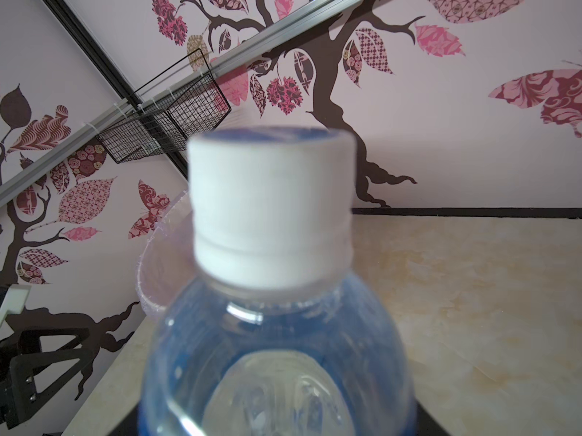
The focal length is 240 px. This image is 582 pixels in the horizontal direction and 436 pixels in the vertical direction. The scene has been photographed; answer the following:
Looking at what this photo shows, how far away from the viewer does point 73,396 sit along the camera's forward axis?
63.4cm

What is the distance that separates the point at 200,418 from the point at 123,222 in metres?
0.81

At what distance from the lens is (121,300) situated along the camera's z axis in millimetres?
720

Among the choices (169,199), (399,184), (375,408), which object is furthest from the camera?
(169,199)

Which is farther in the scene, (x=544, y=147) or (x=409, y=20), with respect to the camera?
(x=544, y=147)

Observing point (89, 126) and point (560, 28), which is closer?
point (560, 28)

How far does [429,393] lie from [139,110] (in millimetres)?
903

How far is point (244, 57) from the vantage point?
0.46m

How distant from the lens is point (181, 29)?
1.636 feet

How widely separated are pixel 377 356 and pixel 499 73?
422 mm

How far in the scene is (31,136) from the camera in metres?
0.54

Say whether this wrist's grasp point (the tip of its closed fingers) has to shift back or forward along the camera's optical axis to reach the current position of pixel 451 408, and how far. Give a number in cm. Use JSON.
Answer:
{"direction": "forward", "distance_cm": 24.6}

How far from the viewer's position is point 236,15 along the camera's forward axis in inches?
17.37

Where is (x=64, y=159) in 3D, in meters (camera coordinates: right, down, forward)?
(-0.587, -0.142, 0.591)

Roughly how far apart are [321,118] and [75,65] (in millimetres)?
660

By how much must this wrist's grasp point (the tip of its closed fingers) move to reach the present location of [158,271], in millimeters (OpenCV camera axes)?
(-181, 24, 241)

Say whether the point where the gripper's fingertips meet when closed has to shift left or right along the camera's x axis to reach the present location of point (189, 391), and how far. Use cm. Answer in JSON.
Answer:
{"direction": "left", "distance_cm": 2.2}

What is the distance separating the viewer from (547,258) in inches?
16.02

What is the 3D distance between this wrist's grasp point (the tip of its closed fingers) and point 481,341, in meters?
0.41

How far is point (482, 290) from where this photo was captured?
16.33 inches

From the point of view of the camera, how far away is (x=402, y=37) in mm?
388

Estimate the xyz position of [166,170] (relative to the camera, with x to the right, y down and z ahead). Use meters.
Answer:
(-0.433, -0.155, 0.813)

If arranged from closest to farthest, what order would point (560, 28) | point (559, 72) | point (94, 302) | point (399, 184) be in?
point (560, 28) < point (559, 72) < point (399, 184) < point (94, 302)

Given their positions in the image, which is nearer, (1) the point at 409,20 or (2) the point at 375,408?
(2) the point at 375,408

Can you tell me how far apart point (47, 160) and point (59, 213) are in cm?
12.6

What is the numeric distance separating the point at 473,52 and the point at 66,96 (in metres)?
0.88

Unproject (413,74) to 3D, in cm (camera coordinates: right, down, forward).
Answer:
(20.7, -22.9, 41.9)
